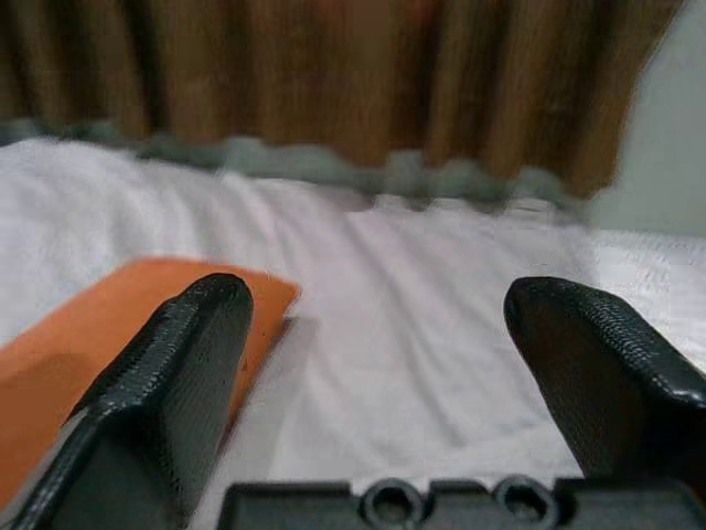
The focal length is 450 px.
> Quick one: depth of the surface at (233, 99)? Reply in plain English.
Seen from the camera, the surface at (233, 99) lies at a depth of 92.7 cm.
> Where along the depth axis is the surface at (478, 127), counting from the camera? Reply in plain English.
Measured from the camera, the surface at (478, 127) is 82.6 cm away.
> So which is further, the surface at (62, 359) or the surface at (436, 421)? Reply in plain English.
Checking the surface at (62, 359) against the surface at (436, 421), the farther from the camera turns out to be the surface at (436, 421).
